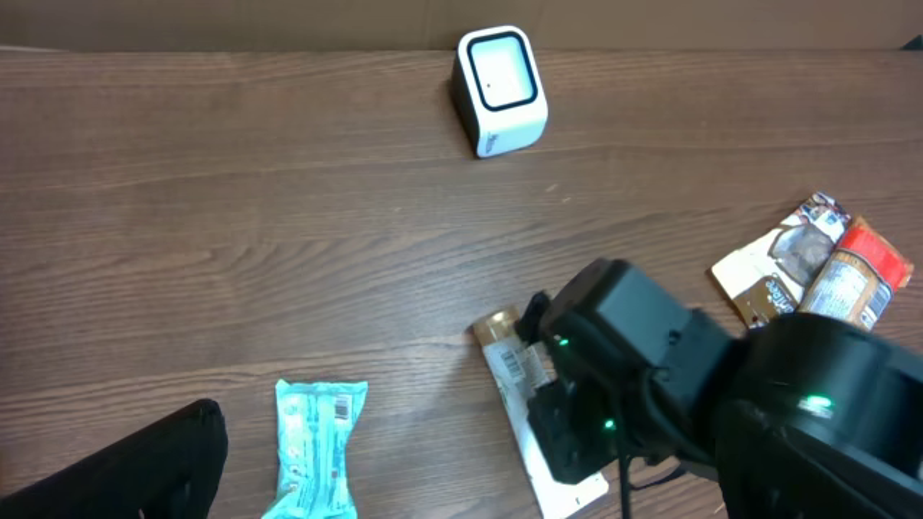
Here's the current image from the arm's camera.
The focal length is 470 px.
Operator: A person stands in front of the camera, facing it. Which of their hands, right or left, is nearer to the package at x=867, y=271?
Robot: Left
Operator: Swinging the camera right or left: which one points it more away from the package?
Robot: Left
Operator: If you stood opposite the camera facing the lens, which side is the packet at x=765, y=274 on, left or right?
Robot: Left
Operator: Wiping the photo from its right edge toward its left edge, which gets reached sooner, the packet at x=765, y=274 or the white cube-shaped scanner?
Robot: The packet
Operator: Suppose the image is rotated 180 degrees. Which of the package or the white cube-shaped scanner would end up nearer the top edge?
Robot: The package
